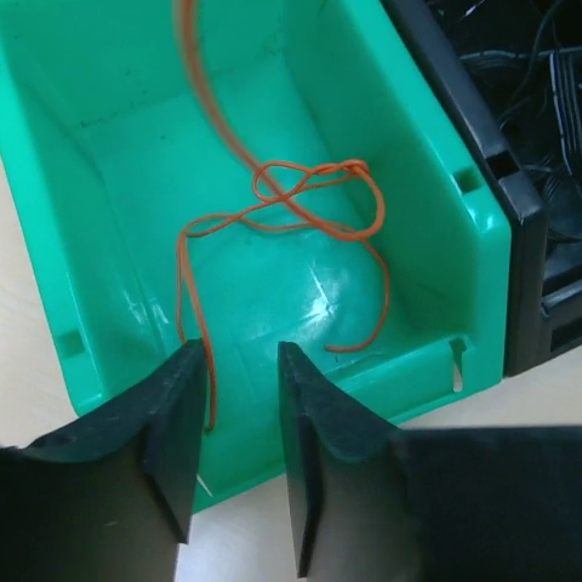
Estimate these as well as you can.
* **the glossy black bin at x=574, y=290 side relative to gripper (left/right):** right
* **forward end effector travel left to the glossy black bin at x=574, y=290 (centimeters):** 1.4
